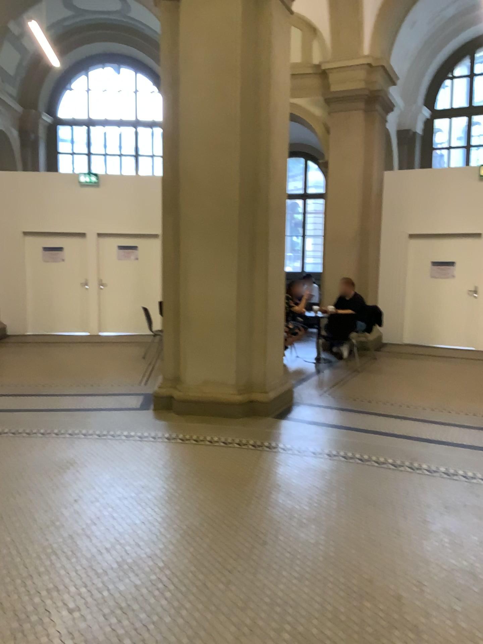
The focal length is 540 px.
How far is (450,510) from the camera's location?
331 cm

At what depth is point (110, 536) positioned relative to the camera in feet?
9.66

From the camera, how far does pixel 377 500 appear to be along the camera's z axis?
11.2ft

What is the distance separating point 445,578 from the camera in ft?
8.51

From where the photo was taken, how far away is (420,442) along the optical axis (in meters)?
4.52

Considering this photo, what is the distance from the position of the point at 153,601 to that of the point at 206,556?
43 centimetres

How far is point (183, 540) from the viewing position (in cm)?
290

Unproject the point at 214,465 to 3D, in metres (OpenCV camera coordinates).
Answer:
(-0.21, 1.06, 3.95)

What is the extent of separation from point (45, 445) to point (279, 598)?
2.59 m

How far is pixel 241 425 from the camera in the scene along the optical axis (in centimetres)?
493

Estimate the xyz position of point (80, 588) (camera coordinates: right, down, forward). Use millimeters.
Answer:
(-744, 1233, 2475)

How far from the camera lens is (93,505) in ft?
10.8

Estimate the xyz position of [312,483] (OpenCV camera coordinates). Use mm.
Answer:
(473, 1111, 3676)

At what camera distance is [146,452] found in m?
4.18

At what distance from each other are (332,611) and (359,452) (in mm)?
2008
